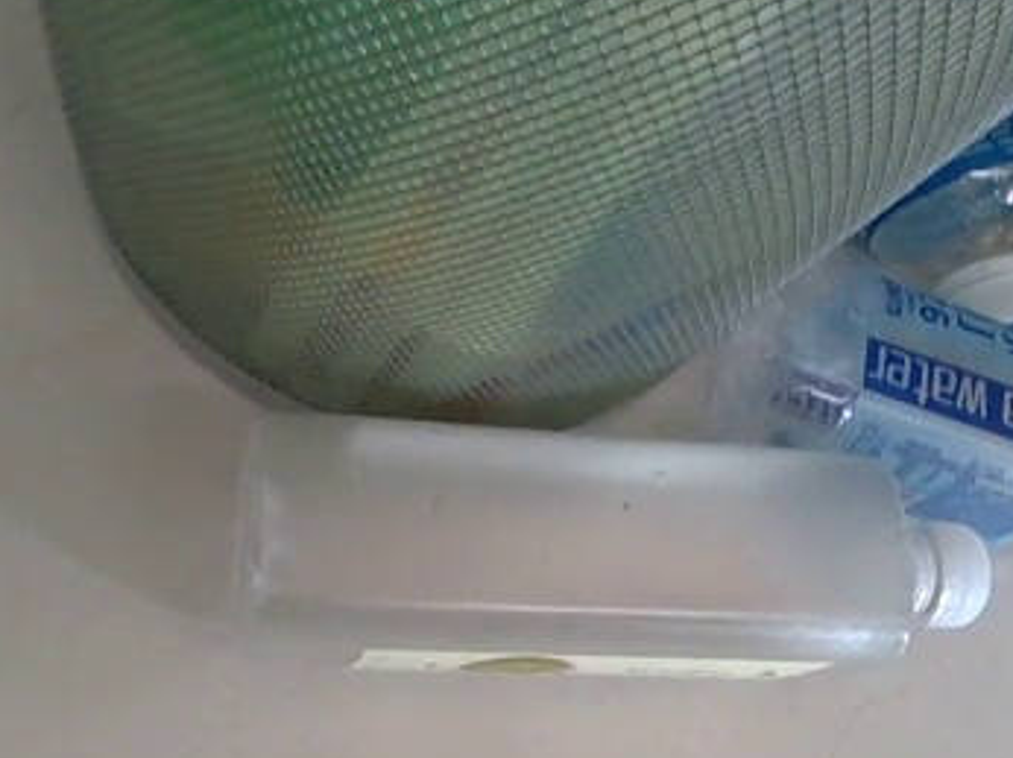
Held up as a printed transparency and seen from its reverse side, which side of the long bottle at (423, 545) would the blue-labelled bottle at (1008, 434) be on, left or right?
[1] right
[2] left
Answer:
2
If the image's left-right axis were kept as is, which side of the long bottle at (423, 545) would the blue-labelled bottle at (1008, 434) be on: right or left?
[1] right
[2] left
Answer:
1
